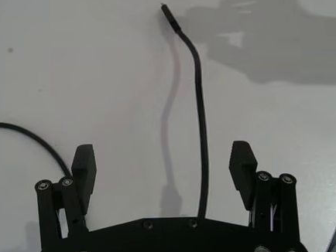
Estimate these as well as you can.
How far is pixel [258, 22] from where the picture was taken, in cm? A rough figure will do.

About 31 centimetres

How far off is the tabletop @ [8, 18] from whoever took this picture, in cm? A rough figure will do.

About 32 centimetres

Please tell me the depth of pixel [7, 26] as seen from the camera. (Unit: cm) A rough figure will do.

About 32 centimetres

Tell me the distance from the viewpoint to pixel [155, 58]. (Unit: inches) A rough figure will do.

About 12 inches

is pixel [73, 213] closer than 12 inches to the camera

Yes

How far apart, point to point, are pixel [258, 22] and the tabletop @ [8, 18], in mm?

About 264 millimetres

